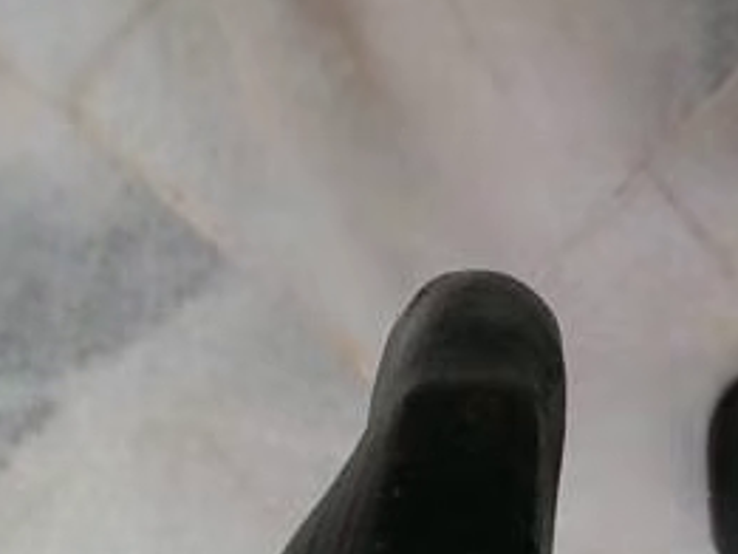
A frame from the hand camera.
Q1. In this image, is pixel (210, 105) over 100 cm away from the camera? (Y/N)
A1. N

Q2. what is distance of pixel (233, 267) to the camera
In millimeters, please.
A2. about 676 mm

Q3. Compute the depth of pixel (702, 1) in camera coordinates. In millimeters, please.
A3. about 605 mm

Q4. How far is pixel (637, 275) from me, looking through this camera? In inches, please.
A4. about 24.3 in

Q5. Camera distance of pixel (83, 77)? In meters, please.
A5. about 0.696 m

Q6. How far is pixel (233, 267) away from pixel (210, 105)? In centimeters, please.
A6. about 9.2 cm

